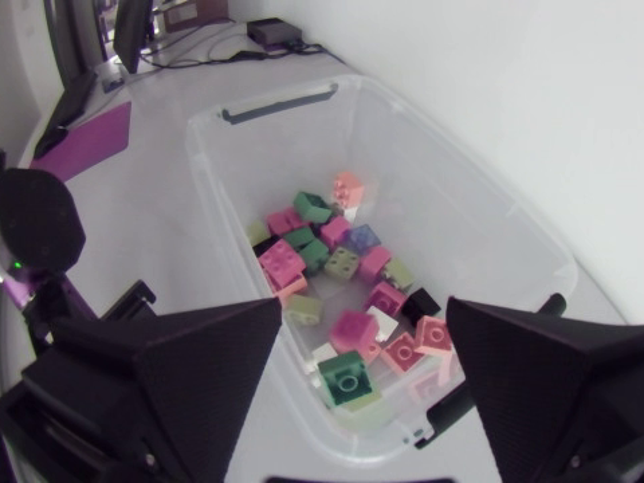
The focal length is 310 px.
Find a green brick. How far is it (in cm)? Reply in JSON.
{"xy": [313, 208], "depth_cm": 33.0}
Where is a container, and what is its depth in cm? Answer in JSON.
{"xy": [270, 142], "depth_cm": 28.8}
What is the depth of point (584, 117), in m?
0.323
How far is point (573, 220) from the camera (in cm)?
40.1
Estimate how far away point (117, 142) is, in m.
0.457
